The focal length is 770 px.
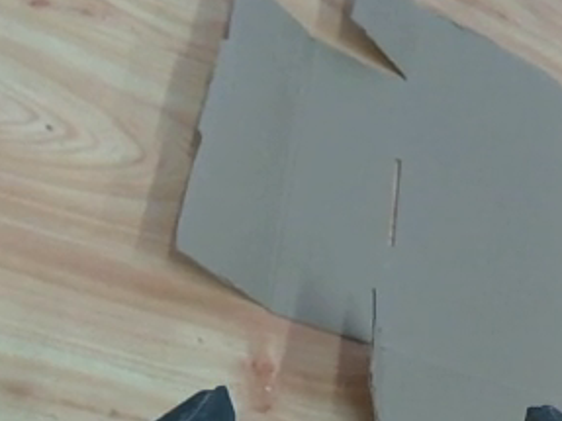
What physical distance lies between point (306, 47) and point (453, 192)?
120mm

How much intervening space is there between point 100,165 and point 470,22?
29.5 centimetres

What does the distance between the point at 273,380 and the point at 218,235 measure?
0.074 m

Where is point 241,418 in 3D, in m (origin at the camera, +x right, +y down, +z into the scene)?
(-0.017, 0.092, 0.335)

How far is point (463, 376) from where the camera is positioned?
0.394 meters

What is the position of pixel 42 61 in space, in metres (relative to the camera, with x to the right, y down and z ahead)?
(-0.109, -0.067, 0.383)

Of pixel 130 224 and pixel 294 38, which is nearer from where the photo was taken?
pixel 130 224

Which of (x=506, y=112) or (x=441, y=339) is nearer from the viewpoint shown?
(x=441, y=339)

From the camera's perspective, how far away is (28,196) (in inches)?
13.67

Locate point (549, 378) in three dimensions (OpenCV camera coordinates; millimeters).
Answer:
(154, 96, 418)

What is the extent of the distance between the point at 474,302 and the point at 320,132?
0.421 ft

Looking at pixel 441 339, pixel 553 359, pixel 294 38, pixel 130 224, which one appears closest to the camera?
pixel 130 224

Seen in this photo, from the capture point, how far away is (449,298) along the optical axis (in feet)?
1.363

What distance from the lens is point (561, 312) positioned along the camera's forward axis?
1.466 ft

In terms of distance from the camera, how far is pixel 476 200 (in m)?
0.460

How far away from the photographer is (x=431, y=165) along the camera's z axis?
45.9 cm

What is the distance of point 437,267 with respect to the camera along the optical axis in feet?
1.388

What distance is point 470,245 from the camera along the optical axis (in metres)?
0.442

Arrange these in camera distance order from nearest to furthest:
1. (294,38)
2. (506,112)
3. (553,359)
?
(553,359) → (294,38) → (506,112)

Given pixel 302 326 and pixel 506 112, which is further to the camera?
pixel 506 112

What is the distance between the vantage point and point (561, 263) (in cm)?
46.7

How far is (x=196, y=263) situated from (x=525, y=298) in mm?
200
